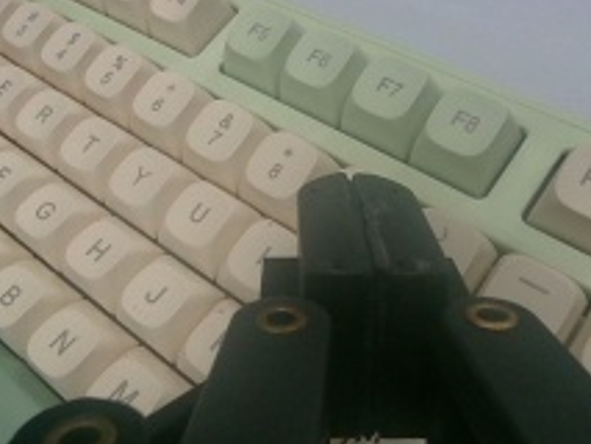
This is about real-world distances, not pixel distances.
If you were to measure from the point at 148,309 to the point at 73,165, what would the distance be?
4.6 cm

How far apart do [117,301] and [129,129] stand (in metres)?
0.048

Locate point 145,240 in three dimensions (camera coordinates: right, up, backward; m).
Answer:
(-0.034, -0.004, -0.136)

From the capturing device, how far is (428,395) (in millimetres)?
79

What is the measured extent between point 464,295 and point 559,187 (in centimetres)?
4.5

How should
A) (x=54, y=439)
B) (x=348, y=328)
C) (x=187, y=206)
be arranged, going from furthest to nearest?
(x=187, y=206) > (x=348, y=328) > (x=54, y=439)

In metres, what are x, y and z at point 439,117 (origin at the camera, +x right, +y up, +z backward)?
(0.030, 0.022, -0.125)

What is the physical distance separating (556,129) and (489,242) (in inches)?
1.31

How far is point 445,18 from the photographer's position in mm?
195

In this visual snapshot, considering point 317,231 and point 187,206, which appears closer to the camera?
point 317,231

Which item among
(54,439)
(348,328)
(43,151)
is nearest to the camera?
(54,439)

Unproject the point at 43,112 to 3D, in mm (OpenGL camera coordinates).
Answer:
(-65, 28, -157)

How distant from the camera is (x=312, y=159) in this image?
12.9 centimetres

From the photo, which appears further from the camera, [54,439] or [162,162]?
[162,162]

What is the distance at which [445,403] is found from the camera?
0.075 metres

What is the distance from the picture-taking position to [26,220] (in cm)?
14.1

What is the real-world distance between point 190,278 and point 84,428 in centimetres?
6.8

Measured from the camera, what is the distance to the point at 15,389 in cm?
12.1

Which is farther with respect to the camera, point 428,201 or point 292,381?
point 428,201

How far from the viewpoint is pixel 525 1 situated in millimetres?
193

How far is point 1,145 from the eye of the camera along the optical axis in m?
0.156

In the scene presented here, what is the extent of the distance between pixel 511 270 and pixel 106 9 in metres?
0.135

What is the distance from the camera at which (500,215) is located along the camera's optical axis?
122 mm
